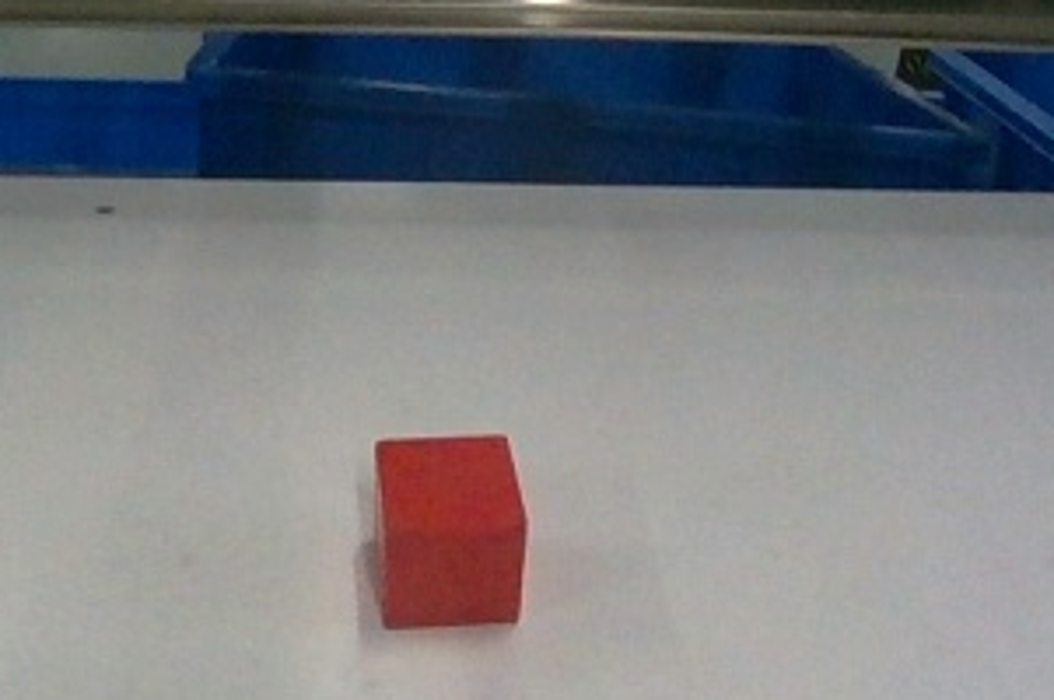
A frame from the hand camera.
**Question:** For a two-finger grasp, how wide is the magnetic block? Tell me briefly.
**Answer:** Approximately 3.7 centimeters.

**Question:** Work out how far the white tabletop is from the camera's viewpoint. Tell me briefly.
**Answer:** It's roughly 43.5 centimeters from the lens.

